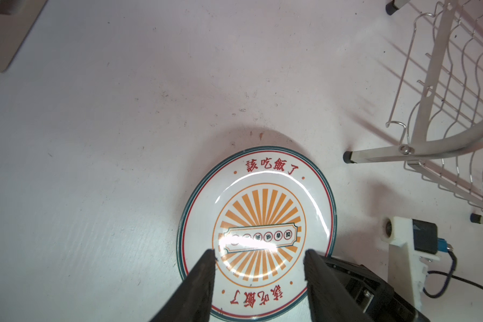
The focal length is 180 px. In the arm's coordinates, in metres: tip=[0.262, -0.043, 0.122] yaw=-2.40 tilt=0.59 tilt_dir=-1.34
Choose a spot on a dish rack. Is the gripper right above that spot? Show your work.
Dish rack: at (458, 147)
Where the gripper would land: (227, 213)
Gap right in the image ~ 0.159 m
Gap up in the image ~ 0.061 m
Image right, in the arm's axes = (cos(yaw), sin(yaw)) = (cos(-2.40), sin(-2.40)) = (-0.737, -0.675)
Image up, in the arm's axes = (-sin(yaw), cos(yaw)) = (0.675, -0.737)
Move = gap right * image right + gap up * image up = 0.159 * (-0.737, -0.675) + 0.061 * (0.675, -0.737) = (-0.076, -0.152) m
Goal = tip + move = (0.262, -0.043) + (-0.076, -0.152) = (0.186, -0.195) m
Distance to move = sqrt((-0.076)**2 + (-0.152)**2) = 0.170 m
Lined up (within 0.02 m)? 0.170 >= 0.02, so no
